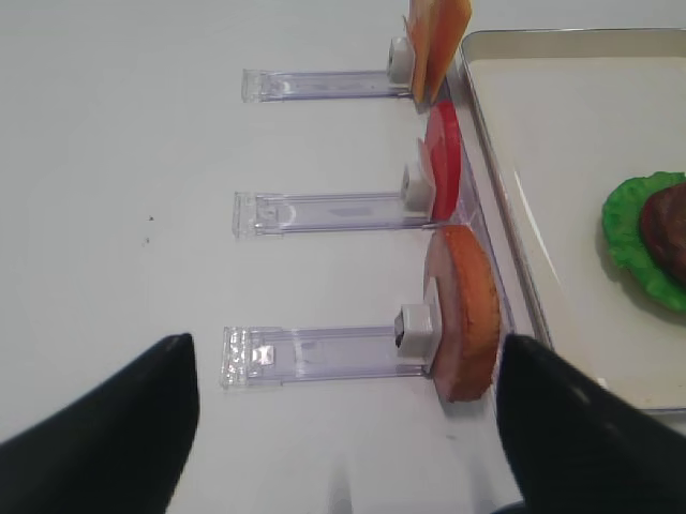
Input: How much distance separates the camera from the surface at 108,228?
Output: about 38.7 centimetres
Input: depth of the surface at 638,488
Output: about 6.6 centimetres
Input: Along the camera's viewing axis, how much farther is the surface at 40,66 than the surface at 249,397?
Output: about 17.9 centimetres
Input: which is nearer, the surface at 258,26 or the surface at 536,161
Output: the surface at 536,161
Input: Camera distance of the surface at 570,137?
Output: about 45.1 centimetres
